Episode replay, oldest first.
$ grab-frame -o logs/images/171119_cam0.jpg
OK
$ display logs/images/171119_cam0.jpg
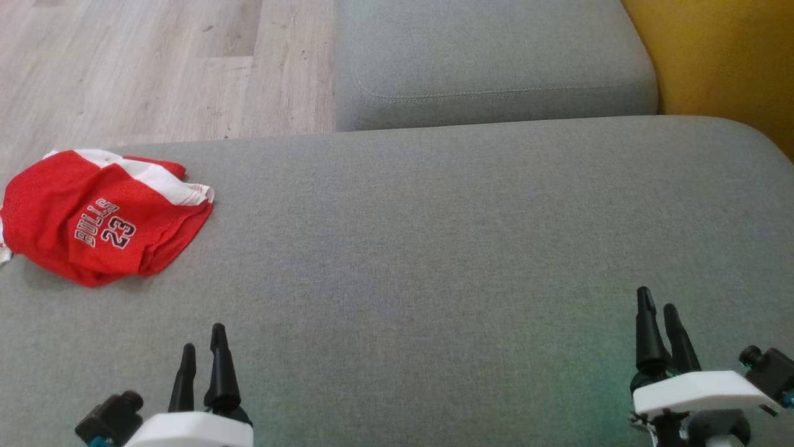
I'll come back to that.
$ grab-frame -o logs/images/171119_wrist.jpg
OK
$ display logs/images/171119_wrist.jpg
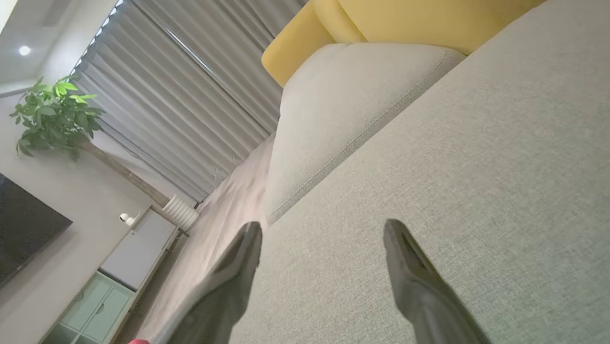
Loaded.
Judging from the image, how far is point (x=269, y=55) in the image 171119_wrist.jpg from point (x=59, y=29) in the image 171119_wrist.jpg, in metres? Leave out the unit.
2.53

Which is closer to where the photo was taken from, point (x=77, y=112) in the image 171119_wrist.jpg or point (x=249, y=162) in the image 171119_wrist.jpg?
point (x=77, y=112) in the image 171119_wrist.jpg

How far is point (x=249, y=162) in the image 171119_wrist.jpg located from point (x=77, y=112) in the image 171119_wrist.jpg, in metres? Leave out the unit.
1.74

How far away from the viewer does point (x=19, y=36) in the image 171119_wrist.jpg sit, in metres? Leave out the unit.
3.04

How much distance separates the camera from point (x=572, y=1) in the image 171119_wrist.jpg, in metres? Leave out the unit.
0.33

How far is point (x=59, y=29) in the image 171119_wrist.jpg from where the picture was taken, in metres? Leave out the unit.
3.51

